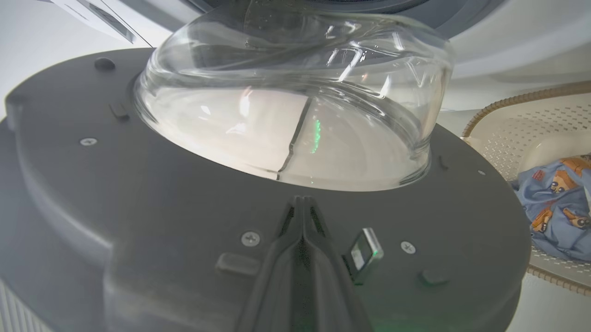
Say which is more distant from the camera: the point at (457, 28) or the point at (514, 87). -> the point at (514, 87)
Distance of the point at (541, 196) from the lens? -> 32.2 cm
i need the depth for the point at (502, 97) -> 34.3 cm
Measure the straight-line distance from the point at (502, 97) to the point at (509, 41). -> 18.2 cm
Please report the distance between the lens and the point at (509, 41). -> 20.6 cm
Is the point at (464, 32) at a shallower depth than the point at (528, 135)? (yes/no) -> yes
